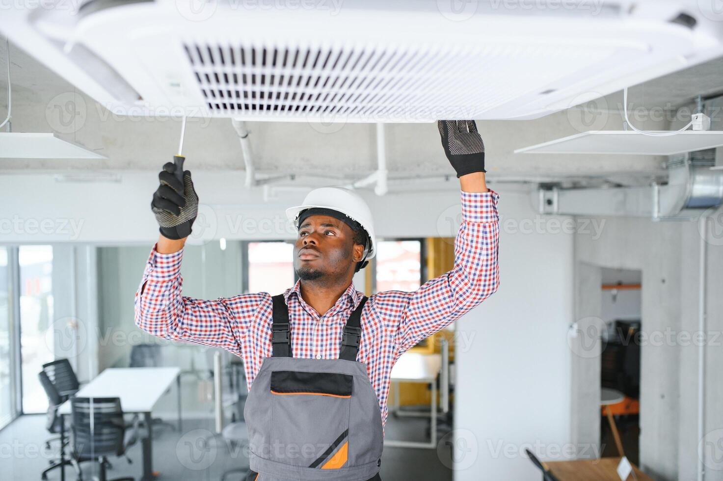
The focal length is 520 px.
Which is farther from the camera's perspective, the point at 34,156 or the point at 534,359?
the point at 534,359

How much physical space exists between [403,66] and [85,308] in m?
4.99

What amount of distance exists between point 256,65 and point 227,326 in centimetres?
116

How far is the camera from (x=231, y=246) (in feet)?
16.1

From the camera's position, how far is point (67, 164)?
3033 mm

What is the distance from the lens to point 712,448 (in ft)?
9.90

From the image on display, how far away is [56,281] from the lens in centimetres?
476

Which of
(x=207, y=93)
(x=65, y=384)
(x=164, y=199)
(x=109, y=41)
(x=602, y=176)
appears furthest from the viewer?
(x=65, y=384)

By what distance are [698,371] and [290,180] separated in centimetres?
327

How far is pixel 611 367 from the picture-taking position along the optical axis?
22.2 feet

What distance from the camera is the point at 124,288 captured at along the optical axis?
4836 mm

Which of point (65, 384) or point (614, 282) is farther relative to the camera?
point (614, 282)

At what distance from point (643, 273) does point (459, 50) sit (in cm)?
381

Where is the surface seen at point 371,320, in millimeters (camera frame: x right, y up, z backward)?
(33, -257, -1661)

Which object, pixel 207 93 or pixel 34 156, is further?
pixel 34 156

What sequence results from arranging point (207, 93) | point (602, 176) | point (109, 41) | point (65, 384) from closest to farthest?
1. point (109, 41)
2. point (207, 93)
3. point (602, 176)
4. point (65, 384)

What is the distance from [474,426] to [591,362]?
1266 mm

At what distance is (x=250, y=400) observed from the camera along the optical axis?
1.54 m

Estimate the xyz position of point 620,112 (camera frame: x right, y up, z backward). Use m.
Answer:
(1.68, 0.83, -3.35)

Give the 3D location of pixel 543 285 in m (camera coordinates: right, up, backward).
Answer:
(1.76, -0.44, -5.00)

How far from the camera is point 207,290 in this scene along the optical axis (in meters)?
4.93

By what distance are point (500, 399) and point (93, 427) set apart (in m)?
3.75

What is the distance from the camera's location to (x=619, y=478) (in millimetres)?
3676
